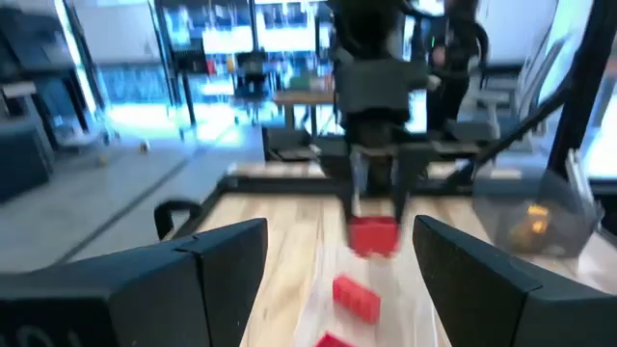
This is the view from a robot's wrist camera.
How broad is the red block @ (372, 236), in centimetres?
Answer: 3.8 centimetres
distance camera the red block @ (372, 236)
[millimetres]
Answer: 252 millimetres.
